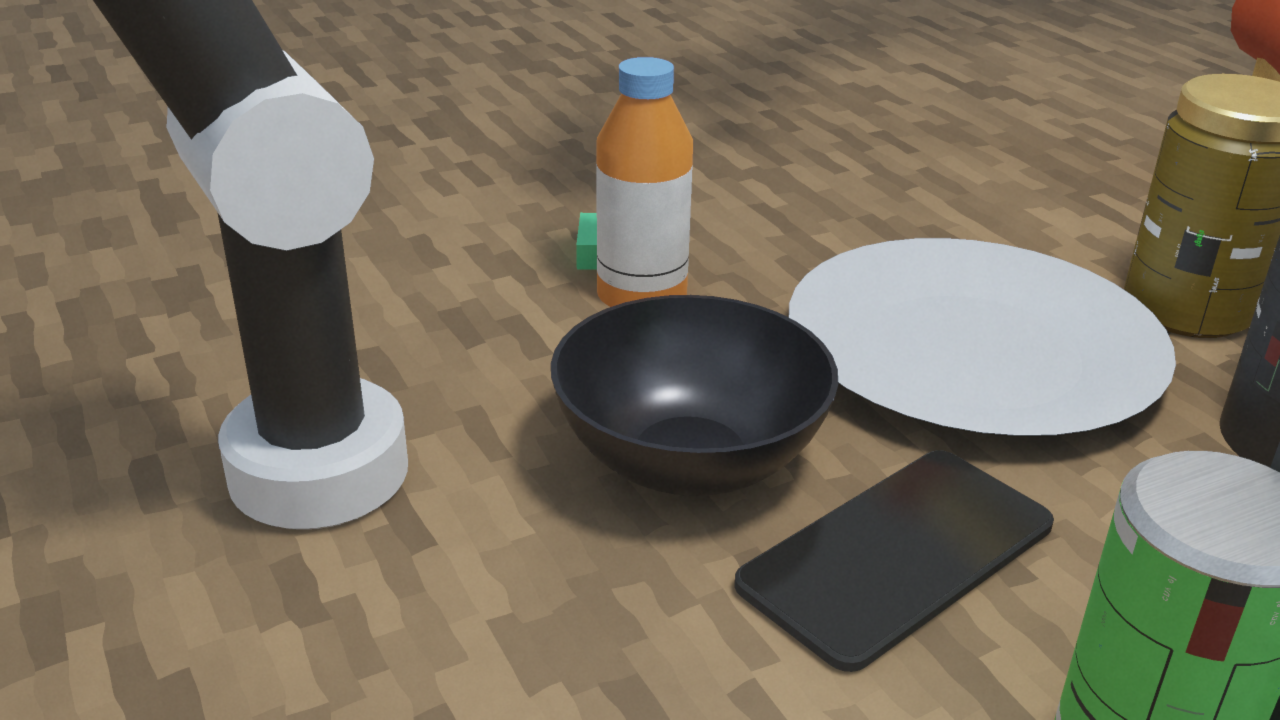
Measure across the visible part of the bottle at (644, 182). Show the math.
Real span: about 5.3 cm
Endpoints: (597, 182), (691, 182)
Apparent span = 691 - 597 = 94 px
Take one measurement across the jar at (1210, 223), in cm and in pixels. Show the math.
Real span: about 14.6 cm
Endpoints: (1182, 334), (1249, 76)
Apparent span = sqrt((1249 - 1182)^2 + (334 - 76)^2) = 267 px
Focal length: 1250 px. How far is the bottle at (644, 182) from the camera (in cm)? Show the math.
Depth = focal length * real span / apparent span = 1250 * 5.3 / 94 = 70.5 cm
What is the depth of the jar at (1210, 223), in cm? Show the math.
Depth = focal length * real span / apparent span = 1250 * 14.6 / 267 = 68.4 cm
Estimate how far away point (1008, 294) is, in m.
0.748
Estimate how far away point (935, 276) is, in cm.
76.0
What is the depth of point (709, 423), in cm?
63.6
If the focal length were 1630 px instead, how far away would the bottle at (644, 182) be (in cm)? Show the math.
Depth = focal length * real span / apparent span = 1630 * 5.3 / 94 = 91.9 cm
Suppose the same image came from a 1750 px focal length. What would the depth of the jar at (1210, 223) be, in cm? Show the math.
Depth = focal length * real span / apparent span = 1750 * 14.6 / 267 = 95.7 cm
